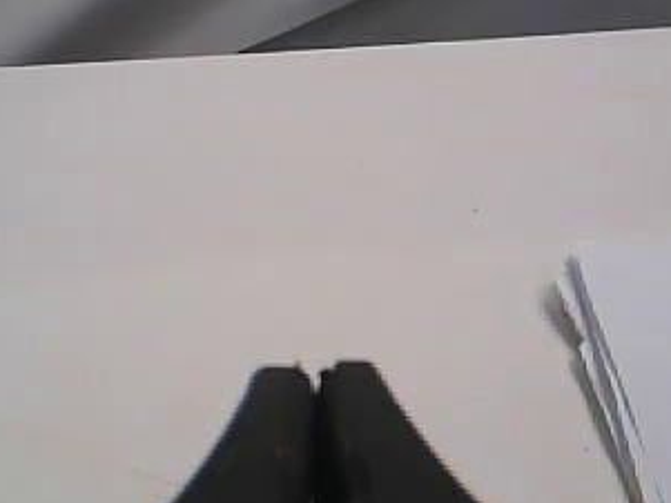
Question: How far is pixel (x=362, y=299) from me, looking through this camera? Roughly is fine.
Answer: Its depth is about 47 cm.

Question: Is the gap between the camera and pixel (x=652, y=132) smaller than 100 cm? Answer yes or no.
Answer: Yes

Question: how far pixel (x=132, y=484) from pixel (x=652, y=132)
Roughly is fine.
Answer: About 34 cm, straight-line.

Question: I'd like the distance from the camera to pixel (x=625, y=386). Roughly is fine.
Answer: That's 42 cm.

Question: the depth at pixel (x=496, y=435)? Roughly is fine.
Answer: Depth: 40 cm.

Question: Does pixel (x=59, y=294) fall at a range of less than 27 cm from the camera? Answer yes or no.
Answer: No

